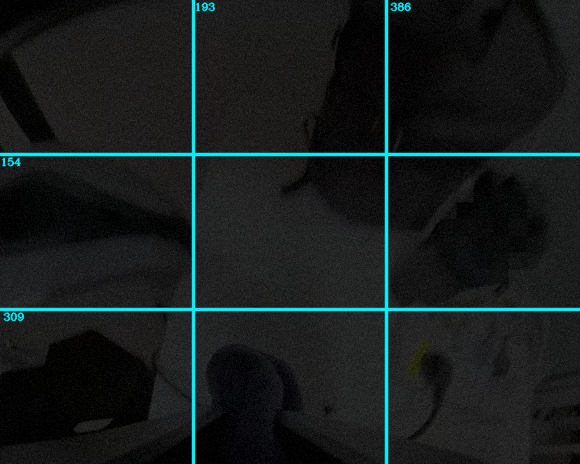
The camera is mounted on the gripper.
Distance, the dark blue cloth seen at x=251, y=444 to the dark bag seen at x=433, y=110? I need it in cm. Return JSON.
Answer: {"answer_cm": 32.1}
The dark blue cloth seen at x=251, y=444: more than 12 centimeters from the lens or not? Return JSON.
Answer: {"answer": false}
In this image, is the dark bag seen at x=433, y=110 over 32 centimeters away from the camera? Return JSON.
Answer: {"answer": false}
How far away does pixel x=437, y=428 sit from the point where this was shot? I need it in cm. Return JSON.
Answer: {"answer_cm": 20.6}
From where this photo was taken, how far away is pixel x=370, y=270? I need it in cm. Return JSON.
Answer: {"answer_cm": 31.7}
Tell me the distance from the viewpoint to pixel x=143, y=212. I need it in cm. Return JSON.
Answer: {"answer_cm": 6.6}
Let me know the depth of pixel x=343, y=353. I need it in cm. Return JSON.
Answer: {"answer_cm": 23.9}
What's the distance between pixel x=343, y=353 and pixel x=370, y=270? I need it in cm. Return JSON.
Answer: {"answer_cm": 12.6}
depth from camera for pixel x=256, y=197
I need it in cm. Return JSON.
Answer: {"answer_cm": 34.5}
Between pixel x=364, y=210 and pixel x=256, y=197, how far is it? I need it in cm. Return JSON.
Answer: {"answer_cm": 15.7}
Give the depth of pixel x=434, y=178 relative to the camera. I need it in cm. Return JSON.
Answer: {"answer_cm": 28.9}
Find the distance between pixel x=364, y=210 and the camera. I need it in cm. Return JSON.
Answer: {"answer_cm": 33.4}
